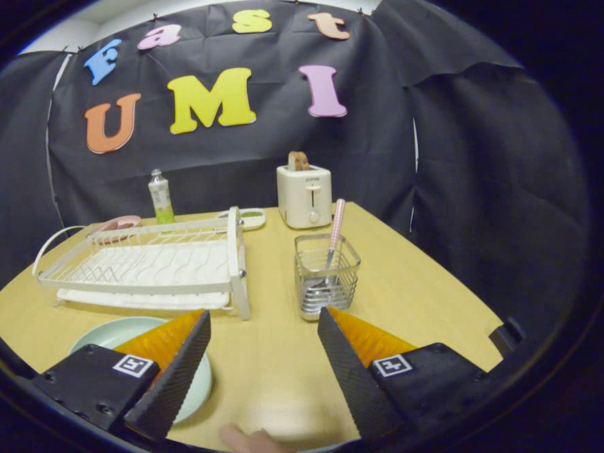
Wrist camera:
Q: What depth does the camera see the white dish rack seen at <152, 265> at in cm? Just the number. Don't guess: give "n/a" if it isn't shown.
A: 36.8
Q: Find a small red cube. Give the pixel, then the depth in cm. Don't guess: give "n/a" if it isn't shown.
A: n/a
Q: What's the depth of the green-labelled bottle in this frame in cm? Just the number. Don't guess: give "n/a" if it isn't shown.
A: 52.8
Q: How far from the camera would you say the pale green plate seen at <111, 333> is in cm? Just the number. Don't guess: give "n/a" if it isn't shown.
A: 16.9
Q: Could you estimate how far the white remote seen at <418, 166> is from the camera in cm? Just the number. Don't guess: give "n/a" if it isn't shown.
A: n/a
